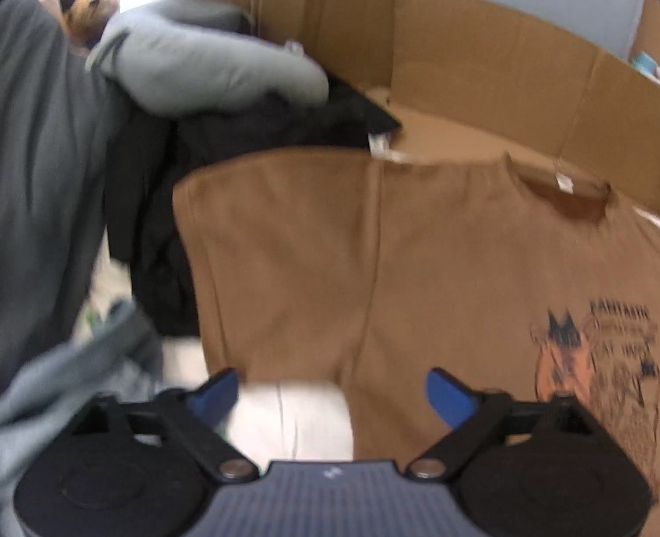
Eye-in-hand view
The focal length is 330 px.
Operator: Which is nearer in depth, point 539,194 or point 583,292? Answer in a sentence.
Robot: Checking point 539,194 against point 583,292, the one with less depth is point 583,292.
Operator: Which is nearer in depth, point 420,114 or point 586,350? Answer in a sentence.
Robot: Checking point 420,114 against point 586,350, the one with less depth is point 586,350.
Operator: Which is nearer in depth, point 242,108 or point 229,21? Answer in a sentence.
Robot: Checking point 242,108 against point 229,21, the one with less depth is point 242,108.
Operator: Please give distance of point 242,108 from point 229,21. (in centimetres) Roughly is fine. Answer in a sentence.
Robot: The actual distance between point 242,108 and point 229,21 is close to 23cm.
Operator: How far off is point 469,239 from whoever took this picture? (in centimetres) Roughly is fine. Tell me briefly.
Robot: The picture puts point 469,239 at a depth of 31cm.
Operator: How far are point 586,350 and point 539,194 from each other? (in centimetres) Roughly is fine. Tell me briefly.
Robot: Measured in 3D, the distance from point 586,350 to point 539,194 is 20cm.
